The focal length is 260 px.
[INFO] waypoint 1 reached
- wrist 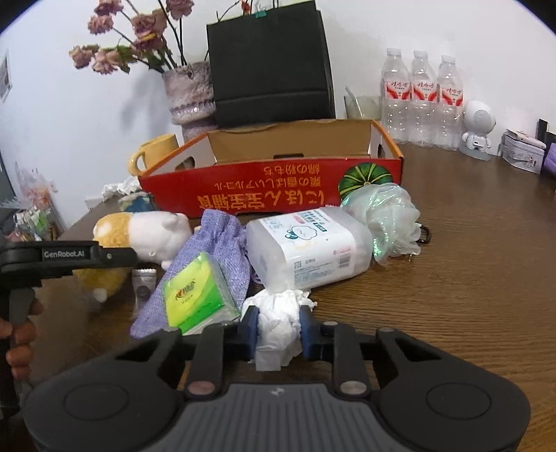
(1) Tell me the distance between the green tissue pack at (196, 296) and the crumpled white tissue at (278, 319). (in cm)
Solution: About 6.9 cm.
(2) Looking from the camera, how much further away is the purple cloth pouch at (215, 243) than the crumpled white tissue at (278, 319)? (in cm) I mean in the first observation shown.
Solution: About 10.4 cm.
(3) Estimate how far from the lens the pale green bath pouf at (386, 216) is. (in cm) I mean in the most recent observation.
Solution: About 19.5 cm.
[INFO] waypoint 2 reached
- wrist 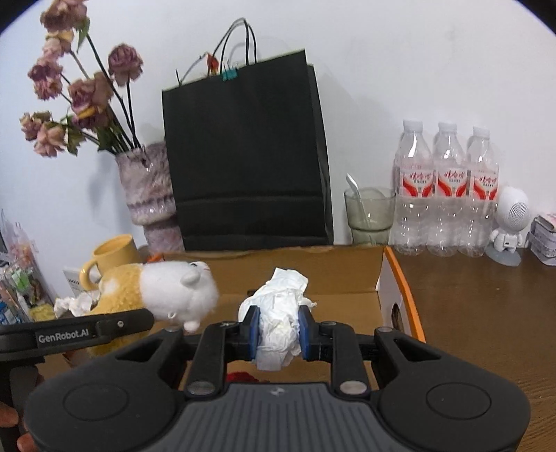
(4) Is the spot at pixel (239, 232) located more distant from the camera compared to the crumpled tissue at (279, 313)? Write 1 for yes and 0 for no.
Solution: 1
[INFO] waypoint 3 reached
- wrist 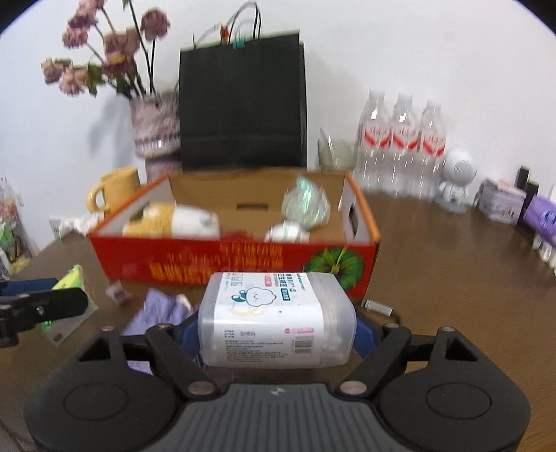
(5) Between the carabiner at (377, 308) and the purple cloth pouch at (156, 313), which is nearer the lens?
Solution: The purple cloth pouch.
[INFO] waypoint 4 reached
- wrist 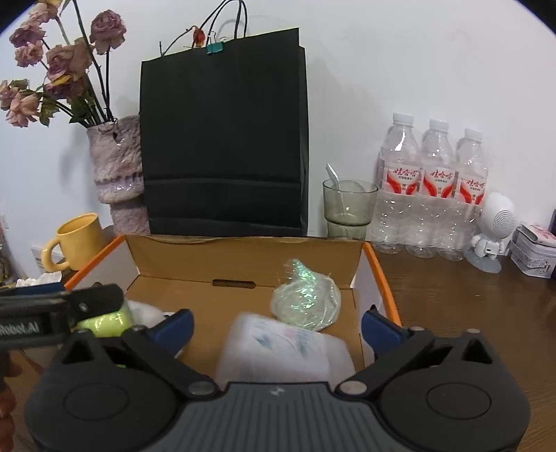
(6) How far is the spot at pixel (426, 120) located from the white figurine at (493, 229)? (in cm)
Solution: About 21.6 cm.
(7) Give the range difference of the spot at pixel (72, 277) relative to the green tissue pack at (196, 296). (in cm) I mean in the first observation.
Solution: About 10.3 cm.
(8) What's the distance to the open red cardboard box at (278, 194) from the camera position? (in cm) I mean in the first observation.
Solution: About 28.5 cm.
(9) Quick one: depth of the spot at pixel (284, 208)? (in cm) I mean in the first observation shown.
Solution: About 29.7 cm.
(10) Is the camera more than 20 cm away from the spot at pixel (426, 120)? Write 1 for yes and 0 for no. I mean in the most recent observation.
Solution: 1
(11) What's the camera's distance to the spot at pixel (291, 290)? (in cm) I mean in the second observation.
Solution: About 14.9 cm.
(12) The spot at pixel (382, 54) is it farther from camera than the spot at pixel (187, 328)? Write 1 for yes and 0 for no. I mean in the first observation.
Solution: 1
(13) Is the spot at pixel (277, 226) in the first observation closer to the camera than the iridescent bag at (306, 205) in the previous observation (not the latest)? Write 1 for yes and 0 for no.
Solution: 1
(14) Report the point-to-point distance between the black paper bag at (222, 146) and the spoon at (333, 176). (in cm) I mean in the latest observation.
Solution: About 19.4 cm.
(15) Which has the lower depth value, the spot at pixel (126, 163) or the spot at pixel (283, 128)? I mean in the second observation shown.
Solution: The spot at pixel (283, 128).
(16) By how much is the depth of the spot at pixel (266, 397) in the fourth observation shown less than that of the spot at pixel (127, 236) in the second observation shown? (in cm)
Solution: 41.8 cm.
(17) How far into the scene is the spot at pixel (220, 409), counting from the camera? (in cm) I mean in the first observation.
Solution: About 4.8 cm.
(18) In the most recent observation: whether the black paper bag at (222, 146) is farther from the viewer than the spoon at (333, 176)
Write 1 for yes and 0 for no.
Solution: 0
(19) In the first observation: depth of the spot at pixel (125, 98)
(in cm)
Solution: About 66.4 cm.
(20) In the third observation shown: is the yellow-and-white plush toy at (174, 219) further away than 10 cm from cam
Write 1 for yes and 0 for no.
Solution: 1
